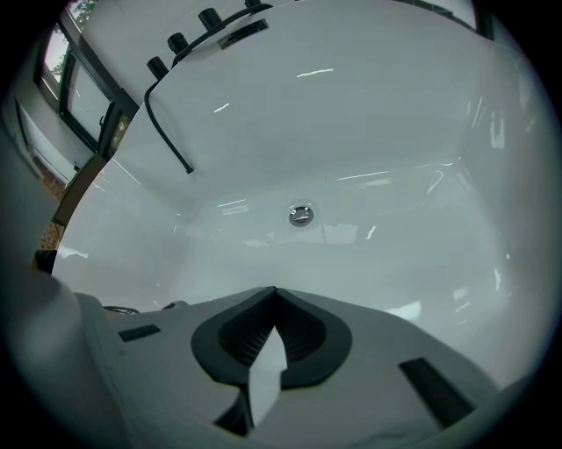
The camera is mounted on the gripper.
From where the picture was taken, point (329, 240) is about 31.1 cm away.
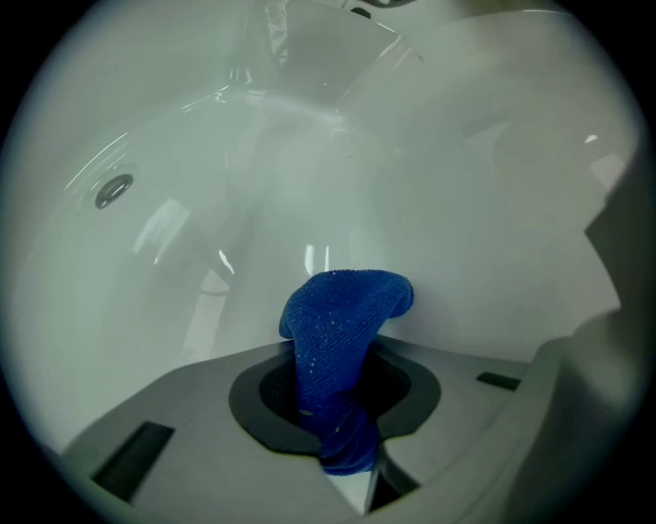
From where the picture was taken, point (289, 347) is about 8.1 cm away.
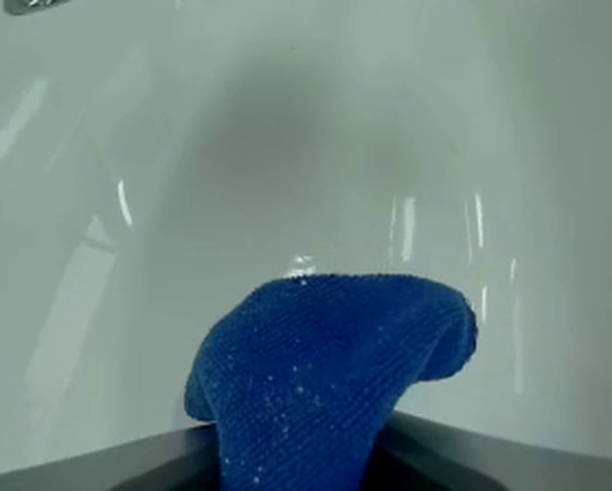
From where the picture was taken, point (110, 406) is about 11.6 cm away.
